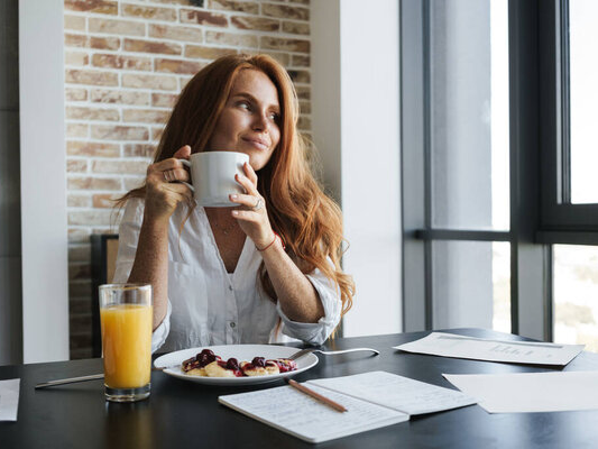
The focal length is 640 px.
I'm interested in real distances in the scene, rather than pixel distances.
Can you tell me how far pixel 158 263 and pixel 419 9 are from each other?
214cm

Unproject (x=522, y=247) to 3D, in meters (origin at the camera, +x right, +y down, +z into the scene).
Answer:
(0.81, 0.08, 2.33)

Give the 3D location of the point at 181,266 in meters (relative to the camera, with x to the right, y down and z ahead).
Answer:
(-0.29, 0.10, 1.56)

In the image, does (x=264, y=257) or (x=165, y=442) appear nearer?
(x=165, y=442)

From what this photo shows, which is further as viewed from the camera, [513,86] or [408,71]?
[408,71]

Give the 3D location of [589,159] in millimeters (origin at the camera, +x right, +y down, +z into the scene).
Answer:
(952, -212, 2121)

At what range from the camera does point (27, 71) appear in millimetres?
2437

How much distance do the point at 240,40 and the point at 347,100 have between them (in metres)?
0.60

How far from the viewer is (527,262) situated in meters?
2.33

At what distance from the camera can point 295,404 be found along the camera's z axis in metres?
0.84

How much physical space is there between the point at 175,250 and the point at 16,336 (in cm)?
125

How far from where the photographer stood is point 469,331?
4.82 ft

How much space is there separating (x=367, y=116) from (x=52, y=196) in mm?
1398

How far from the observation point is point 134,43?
279 centimetres

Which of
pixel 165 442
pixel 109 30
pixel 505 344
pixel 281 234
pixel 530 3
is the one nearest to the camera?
pixel 165 442

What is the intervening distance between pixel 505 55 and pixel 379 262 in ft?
3.40

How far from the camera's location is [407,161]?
9.74 feet

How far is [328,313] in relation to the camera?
1430 millimetres

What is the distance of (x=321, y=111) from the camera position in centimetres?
305

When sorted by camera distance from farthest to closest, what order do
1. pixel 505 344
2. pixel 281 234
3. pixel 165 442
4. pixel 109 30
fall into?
pixel 109 30
pixel 281 234
pixel 505 344
pixel 165 442

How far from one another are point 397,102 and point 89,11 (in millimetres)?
1422

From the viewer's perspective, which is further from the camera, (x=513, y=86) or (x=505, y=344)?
(x=513, y=86)

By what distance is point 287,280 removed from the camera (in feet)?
4.64
